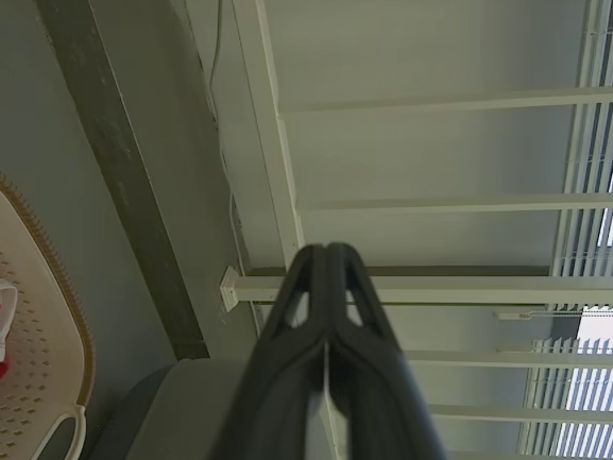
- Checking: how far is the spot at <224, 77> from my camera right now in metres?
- Seen from the camera, the spot at <224, 77> lies at a depth of 1.041 metres.
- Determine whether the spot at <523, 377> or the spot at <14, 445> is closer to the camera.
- Between the spot at <523, 377> and the spot at <14, 445>, the one that comes first in depth is the spot at <14, 445>.
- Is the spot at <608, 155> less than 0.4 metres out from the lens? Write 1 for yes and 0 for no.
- 0
